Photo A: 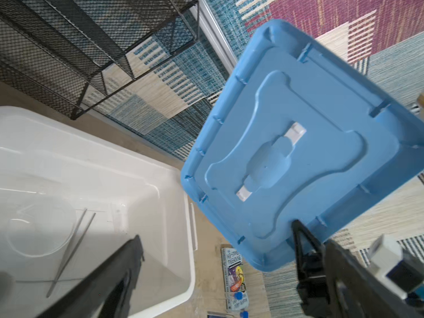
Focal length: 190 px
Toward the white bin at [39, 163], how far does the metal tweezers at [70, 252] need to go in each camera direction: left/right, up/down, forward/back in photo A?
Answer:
0.4 cm to the left, 15.8 cm up and 5.2 cm back
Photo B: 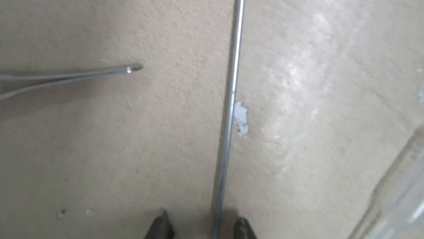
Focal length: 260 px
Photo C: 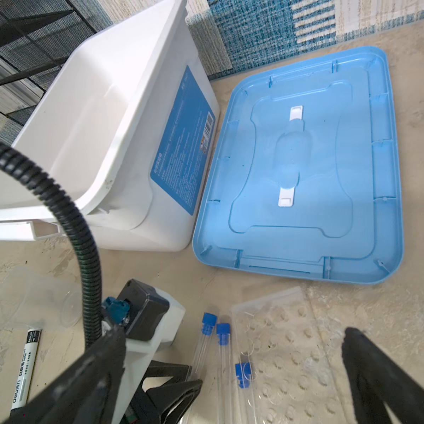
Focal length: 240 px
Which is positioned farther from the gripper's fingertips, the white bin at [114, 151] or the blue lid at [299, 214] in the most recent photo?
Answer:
the blue lid
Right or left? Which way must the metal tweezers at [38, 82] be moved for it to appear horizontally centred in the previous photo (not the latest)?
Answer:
right
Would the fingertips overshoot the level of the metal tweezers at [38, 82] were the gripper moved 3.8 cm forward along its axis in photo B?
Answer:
yes
